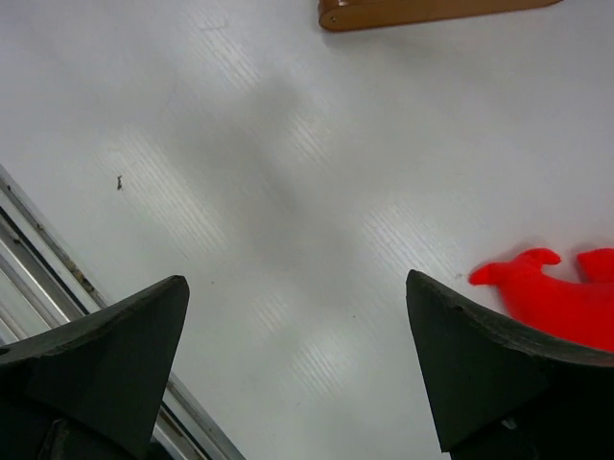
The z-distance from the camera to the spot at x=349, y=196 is 306mm.
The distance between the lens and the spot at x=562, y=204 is 296mm.
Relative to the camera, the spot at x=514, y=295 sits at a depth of 281mm.
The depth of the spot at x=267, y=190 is 310mm.
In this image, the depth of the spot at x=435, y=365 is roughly 115mm.
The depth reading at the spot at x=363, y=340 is 310mm.
